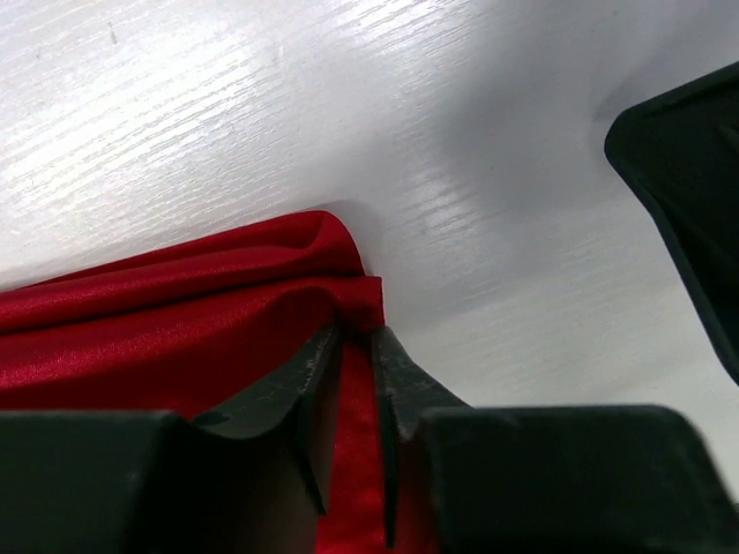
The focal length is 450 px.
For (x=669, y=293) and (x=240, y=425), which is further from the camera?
(x=669, y=293)

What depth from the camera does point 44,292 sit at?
14.0 cm

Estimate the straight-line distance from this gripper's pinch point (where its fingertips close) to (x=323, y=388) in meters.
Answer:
0.038

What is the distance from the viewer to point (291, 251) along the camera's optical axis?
0.140m

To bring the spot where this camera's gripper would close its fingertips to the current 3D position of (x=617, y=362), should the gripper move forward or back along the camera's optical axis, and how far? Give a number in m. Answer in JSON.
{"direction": "forward", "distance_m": 0.031}

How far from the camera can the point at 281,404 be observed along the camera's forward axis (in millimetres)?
83

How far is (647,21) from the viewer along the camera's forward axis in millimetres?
129

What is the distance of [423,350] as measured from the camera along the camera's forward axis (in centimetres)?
16.9

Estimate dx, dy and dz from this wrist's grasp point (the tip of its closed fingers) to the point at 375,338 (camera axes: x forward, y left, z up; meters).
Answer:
(-0.011, -0.007, -0.001)

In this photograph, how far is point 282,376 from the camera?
0.099 metres

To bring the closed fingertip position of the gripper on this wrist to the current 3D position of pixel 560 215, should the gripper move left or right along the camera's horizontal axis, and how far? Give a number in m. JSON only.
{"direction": "right", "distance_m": 0.069}

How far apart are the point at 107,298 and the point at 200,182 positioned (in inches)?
1.83

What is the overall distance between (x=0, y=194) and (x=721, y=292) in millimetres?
187

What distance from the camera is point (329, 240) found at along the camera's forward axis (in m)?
0.139

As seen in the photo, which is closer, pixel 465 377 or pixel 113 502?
pixel 113 502

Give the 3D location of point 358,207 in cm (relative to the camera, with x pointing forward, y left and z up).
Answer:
(14.4, 0.5, 2.4)

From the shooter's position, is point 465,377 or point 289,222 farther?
point 465,377

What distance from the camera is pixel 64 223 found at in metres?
0.138

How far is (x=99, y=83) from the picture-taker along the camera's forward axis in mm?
123

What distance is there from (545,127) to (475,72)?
28mm

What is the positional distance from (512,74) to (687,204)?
2.44 inches

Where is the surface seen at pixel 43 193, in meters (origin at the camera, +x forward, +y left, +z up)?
(0.134, 0.099, 0.027)

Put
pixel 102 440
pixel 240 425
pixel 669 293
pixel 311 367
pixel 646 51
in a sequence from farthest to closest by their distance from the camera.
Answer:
pixel 669 293, pixel 646 51, pixel 311 367, pixel 240 425, pixel 102 440

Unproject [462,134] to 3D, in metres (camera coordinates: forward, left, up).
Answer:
(0.138, -0.027, 0.046)

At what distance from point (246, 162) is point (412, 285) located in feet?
0.222

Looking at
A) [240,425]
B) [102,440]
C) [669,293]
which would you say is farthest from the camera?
[669,293]

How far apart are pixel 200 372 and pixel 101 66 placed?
0.097 meters
